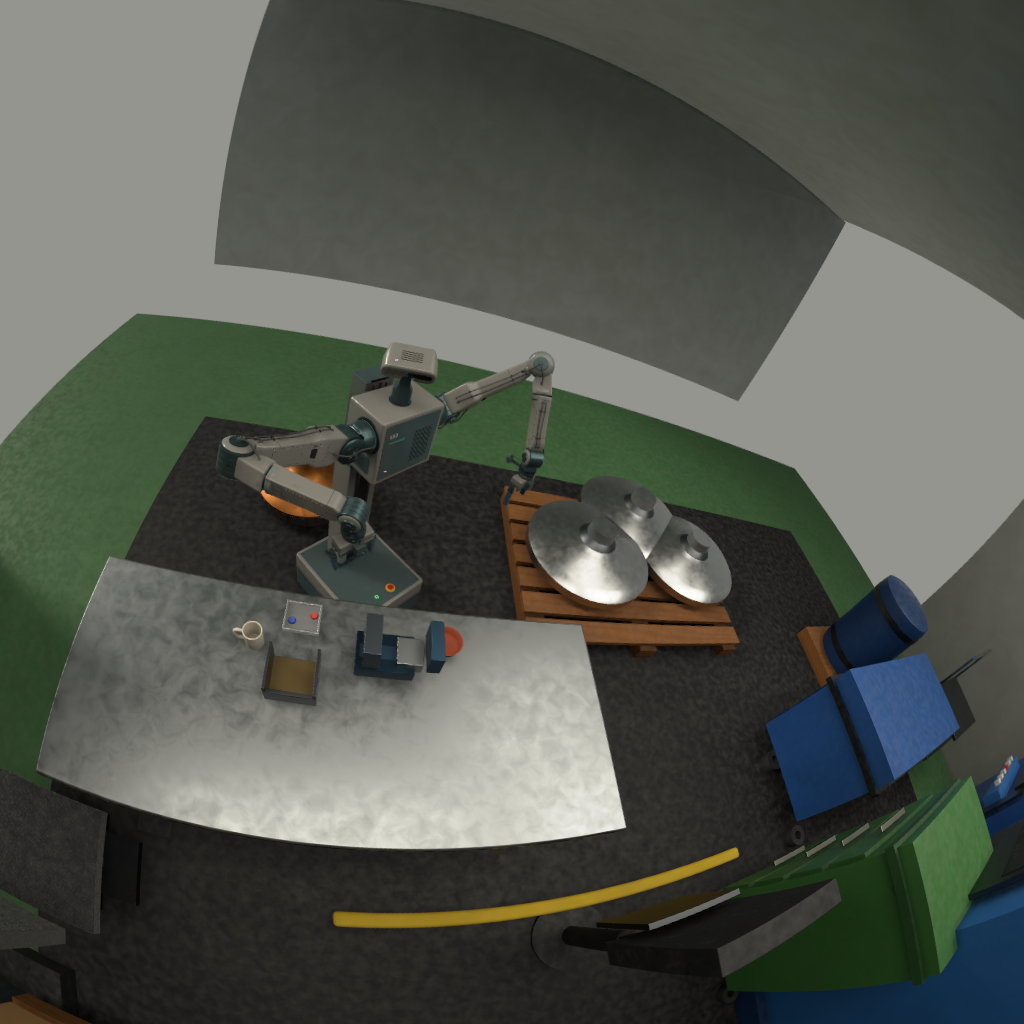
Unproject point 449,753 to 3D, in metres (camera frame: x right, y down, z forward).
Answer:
(-0.182, 0.703, 1.186)

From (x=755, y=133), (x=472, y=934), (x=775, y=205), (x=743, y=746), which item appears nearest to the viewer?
(x=472, y=934)

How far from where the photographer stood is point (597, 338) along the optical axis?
21.848 feet

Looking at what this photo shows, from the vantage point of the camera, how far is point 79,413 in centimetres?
234.0

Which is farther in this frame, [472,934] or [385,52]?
[385,52]

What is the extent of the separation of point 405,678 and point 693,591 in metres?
2.218

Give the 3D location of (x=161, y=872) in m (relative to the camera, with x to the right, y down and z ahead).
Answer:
(-1.398, 1.438, 1.000)

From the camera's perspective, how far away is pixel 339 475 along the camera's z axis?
178.6 cm

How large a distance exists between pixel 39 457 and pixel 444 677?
3.324 metres

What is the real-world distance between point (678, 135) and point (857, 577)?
6391 mm

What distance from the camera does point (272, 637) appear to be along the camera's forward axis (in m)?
1.233

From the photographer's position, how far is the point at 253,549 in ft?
7.466

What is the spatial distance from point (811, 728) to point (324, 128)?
7575 millimetres

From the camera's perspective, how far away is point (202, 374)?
315.4 cm

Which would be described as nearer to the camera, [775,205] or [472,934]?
[472,934]

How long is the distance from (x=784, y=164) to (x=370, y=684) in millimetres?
7750

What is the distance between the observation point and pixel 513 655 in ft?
4.944

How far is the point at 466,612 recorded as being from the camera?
251.8 cm

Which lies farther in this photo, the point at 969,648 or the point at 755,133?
the point at 755,133

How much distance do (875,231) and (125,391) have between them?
9517mm

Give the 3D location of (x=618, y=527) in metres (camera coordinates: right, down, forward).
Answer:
(0.723, 0.105, 3.020)

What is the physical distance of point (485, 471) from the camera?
3.486 m

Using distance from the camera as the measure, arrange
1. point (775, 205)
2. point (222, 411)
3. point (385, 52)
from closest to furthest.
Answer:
point (222, 411), point (385, 52), point (775, 205)
